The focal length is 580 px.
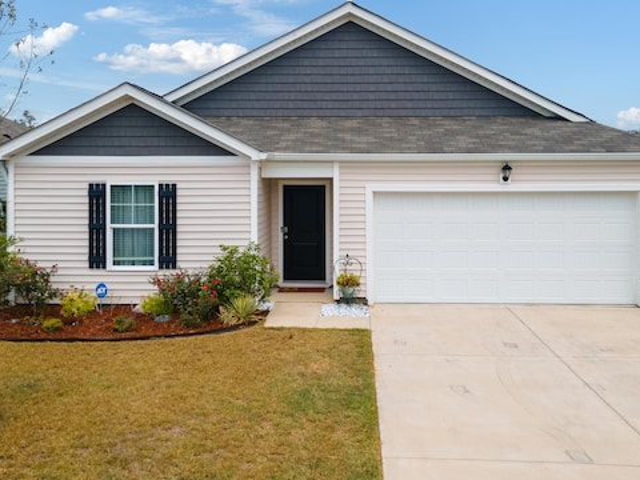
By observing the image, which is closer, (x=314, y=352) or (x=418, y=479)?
(x=418, y=479)

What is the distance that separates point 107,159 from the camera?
10.5m

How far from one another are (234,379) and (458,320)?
4.44m

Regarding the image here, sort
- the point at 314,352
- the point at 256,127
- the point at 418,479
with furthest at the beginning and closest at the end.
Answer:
the point at 256,127 → the point at 314,352 → the point at 418,479

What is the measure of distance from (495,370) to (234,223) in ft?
17.8

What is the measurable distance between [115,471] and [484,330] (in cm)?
616

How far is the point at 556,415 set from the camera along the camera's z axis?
5.68 meters

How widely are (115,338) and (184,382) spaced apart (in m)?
2.61

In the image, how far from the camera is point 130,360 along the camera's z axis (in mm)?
7627

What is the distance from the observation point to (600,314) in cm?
1014

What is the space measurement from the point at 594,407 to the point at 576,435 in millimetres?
835

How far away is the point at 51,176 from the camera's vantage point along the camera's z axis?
34.7ft

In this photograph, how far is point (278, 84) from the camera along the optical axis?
13558 mm

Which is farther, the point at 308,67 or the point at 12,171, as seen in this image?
the point at 308,67

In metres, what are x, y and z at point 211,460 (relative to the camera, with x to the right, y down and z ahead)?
(-0.89, 1.80, 4.73)

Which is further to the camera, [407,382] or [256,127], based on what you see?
[256,127]

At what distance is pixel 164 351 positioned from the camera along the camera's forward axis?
804cm

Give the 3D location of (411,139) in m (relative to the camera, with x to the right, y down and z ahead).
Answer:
(1.82, -2.01, 11.43)

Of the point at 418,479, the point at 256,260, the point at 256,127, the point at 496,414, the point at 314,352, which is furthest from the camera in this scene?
the point at 256,127

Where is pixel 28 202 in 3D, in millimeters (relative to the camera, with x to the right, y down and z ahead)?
(-5282, -690, 10636)

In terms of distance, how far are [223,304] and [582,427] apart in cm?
603

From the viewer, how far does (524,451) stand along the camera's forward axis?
4887mm

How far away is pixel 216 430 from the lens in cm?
533
